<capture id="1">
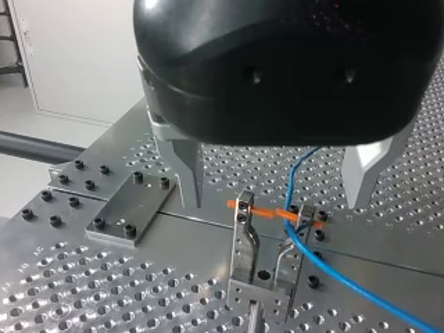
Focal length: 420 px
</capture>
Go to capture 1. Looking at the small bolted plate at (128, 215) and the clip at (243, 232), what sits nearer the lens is the clip.
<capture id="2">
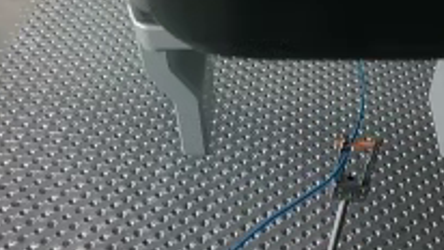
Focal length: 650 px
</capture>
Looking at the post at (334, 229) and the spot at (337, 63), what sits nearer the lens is the post at (334, 229).
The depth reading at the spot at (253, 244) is 24.6 inches.
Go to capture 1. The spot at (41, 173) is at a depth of 64.4 inches.
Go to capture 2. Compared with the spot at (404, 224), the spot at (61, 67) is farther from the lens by 6.6 inches.
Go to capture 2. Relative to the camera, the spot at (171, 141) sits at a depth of 28.7 inches.
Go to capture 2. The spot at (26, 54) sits 32.8 inches from the camera.
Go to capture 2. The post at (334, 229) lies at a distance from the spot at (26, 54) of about 18.4 inches.
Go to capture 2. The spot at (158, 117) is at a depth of 29.9 inches.
